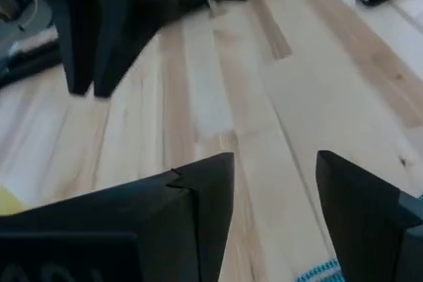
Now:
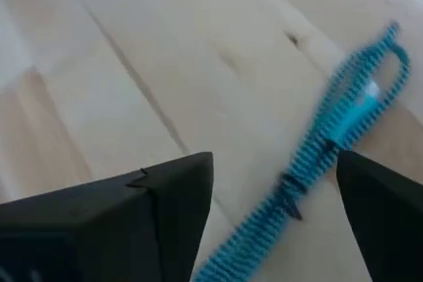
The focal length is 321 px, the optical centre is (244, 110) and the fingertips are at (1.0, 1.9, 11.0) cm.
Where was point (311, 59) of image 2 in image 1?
[412, 178]
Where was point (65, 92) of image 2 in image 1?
[249, 150]
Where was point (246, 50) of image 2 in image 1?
[369, 160]
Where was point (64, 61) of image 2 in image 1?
[252, 132]
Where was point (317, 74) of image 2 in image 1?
[413, 188]
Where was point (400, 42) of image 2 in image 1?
out of view
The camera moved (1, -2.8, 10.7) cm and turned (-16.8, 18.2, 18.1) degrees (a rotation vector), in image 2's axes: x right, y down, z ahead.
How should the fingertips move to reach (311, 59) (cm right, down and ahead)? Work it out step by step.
In image 1: (412, 178)
Lens distortion: small, but the parallax is too slight for a reliable depth
Depth ≈ 15.8 cm
Right of the camera = (x - centre x) * depth / focal length = (311 - 244) * 15.8 / 321 = 3.3 cm
Down from the camera = (y - centre y) * depth / focal length = (59 - 110) * 15.8 / 321 = -2.5 cm
From the fingertips = (right, down, depth) - fingertips = (3.3, -2.5, 15.8) - (1.0, 1.9, 11.0) = (2.3, -4.4, 4.8) cm
Between the fingers? no
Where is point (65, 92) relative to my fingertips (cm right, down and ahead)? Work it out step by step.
In image 1: (249, 150)
Lens distortion: small
Without the rotation = (249, 150) rotated by (16.8, -18.2, -18.1) degrees = (142, 69)
Parallax in x = 142 - 65 = 77 px
Pixels from centre = 142 - 244 = -102 px
Depth = (focal length * move right - pixels from centre * move ahead) / parallax = (321 * 1 - (-102) * 10.7) / 77 = (321 - (-1091.4)) / 77 = 1412.4 / 77 = 18.3 cm
Right of the camera = (x - centre x) * depth / focal length = (65 - 244) * 18.3 / 321 = -10.2 cm
Down from the camera = (y - centre y) * depth / focal length = (92 - 110) * 18.3 / 321 = -1.0 cm
From the fingertips = (right, down, depth) - fingertips = (-10.2, -1.0, 18.3) - (1.0, 1.9, 11.0) = (-11.2, -2.9, 7.3) cm
Between the fingers? no
